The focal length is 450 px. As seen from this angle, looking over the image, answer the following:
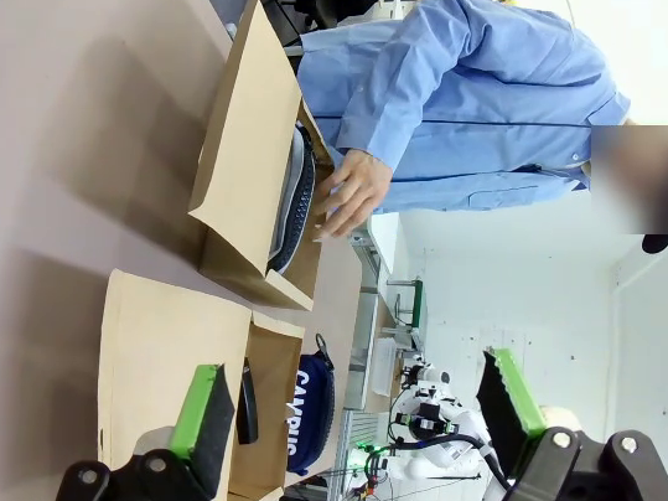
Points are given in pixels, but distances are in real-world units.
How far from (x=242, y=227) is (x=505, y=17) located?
559mm

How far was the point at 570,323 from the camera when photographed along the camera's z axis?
3.141 metres

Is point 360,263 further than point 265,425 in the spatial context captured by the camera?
Yes

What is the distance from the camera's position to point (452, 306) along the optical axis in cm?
356.6

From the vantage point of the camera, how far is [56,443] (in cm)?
29.6

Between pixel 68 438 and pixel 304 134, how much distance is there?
43.5cm

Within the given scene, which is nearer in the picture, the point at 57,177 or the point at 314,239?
the point at 57,177

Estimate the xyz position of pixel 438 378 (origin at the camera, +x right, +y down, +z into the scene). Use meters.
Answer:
(0.270, 0.333, 1.115)

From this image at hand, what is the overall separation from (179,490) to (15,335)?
273 mm

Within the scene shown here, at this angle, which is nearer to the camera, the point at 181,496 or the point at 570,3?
the point at 181,496

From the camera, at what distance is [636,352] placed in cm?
255.7

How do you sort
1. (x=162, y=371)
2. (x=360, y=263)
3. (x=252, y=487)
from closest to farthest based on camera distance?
(x=162, y=371) < (x=252, y=487) < (x=360, y=263)

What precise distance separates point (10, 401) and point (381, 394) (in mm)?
2270

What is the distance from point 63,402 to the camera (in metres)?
0.307

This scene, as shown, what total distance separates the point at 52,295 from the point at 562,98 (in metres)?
0.793

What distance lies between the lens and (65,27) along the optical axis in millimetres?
280

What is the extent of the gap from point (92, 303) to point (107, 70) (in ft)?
0.664

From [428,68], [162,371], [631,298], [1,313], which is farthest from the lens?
[631,298]

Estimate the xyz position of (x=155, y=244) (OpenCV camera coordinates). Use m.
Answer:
(-0.179, -0.006, 0.428)

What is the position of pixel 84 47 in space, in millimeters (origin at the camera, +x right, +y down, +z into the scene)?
(-205, -167, 305)

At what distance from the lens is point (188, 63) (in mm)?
449

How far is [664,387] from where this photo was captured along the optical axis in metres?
2.065

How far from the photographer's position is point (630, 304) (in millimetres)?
2827
